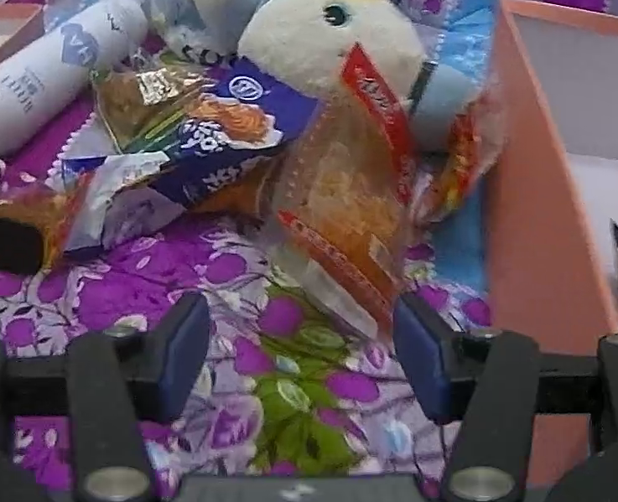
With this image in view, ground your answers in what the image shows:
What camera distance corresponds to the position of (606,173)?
1.462 ft

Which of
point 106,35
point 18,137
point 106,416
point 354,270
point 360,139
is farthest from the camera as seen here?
point 106,35

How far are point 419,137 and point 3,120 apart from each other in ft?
0.947

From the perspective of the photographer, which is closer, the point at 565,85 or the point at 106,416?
the point at 106,416

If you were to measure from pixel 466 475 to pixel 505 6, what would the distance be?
0.386m

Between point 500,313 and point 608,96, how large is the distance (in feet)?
0.772

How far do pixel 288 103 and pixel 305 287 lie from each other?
0.402 feet

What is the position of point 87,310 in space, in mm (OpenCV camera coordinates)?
(-109, 32, 295)

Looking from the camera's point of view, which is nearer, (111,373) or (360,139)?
(111,373)

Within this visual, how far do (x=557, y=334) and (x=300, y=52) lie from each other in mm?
260

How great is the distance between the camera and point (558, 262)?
0.216 meters

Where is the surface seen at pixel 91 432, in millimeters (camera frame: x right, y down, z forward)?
(-25, 22, 69)

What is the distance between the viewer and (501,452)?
66 millimetres

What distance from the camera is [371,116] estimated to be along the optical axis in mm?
360

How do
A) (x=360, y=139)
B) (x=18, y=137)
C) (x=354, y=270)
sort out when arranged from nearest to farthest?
(x=354, y=270) < (x=360, y=139) < (x=18, y=137)

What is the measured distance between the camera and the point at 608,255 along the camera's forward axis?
14.74 inches

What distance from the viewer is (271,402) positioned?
9.86 inches

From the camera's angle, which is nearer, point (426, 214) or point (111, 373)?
point (111, 373)

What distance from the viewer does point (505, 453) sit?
6.6 cm

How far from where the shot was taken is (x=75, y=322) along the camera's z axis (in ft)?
0.975

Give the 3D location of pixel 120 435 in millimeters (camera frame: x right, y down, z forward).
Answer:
(-22, 22, 69)

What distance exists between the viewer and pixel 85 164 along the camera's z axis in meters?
0.392

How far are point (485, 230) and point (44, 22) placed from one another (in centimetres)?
49.5
